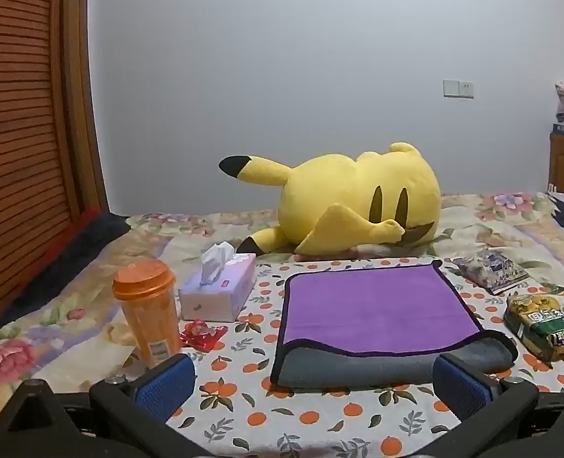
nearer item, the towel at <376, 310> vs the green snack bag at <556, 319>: green snack bag
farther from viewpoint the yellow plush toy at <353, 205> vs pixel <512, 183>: pixel <512, 183>
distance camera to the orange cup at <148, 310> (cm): 42
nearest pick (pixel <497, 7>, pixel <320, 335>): pixel <320, 335>
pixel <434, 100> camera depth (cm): 171
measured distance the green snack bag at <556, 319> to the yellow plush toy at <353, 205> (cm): 50
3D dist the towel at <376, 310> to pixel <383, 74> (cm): 152
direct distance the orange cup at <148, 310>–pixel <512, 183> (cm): 202
